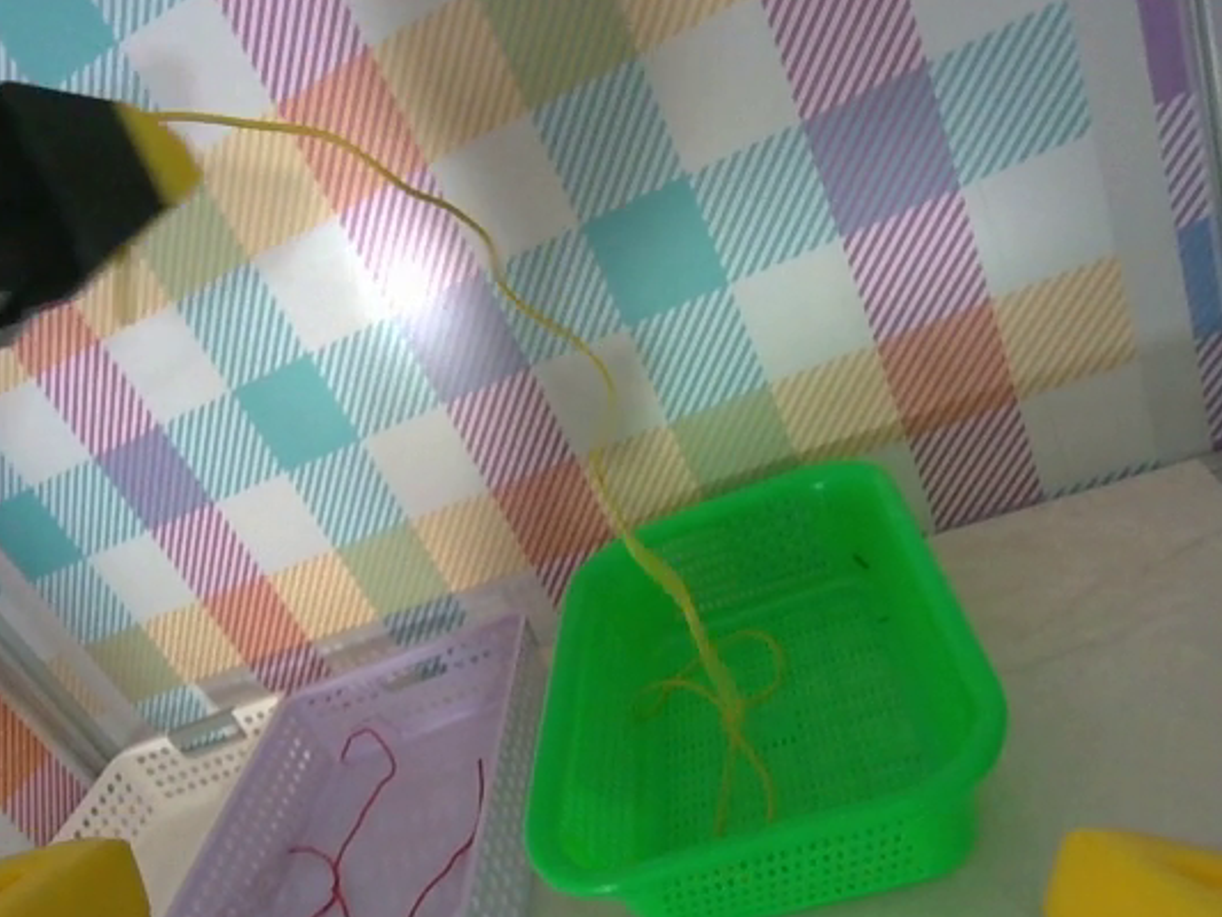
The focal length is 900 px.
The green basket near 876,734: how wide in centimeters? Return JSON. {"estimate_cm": 26.5}
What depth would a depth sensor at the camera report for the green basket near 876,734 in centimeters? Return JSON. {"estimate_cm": 58.0}
